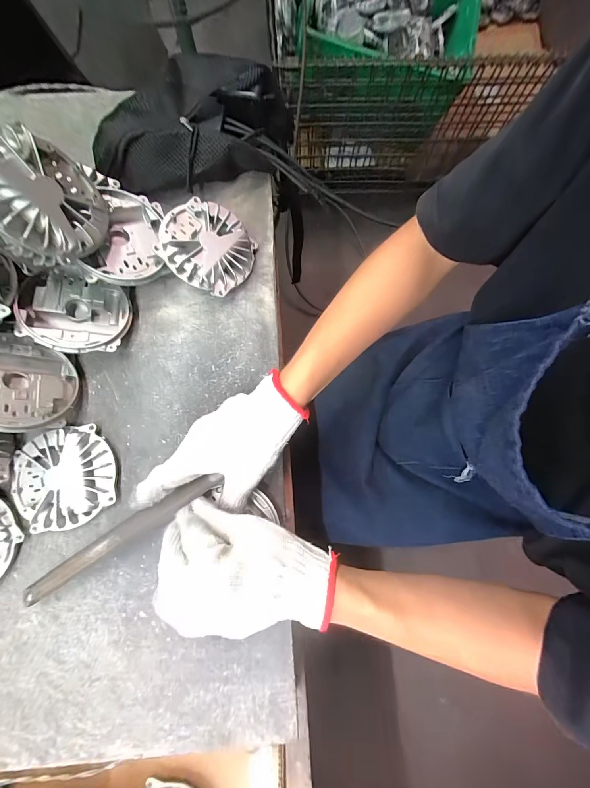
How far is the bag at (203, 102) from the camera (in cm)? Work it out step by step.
Opposite edges: (92, 150), (289, 112)
Physical size ≈ 25.5 cm
Apparent size = √((289 − 92)² + (150 − 112)²) = 201 px
Focal length ≈ 310 px
Depth = focal length × physical size ÷ apparent size = 310 × 25.5 ÷ 201 = 39.3 cm
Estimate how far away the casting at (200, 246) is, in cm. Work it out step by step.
Opposite edges: (170, 210), (242, 283)
Physical size ≈ 12.6 cm
Apparent size = √((242 − 170)² + (283 − 210)²) = 103 px
Depth = focal length × physical size ÷ apparent size = 310 × 12.6 ÷ 103 = 37.9 cm
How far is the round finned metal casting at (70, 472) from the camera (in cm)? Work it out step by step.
Opposite edges: (65, 427), (65, 531)
Physical size ≈ 11.5 cm
Apparent size = 531 − 427 = 104 px
Depth = focal length × physical size ÷ apparent size = 310 × 11.5 ÷ 104 = 34.3 cm
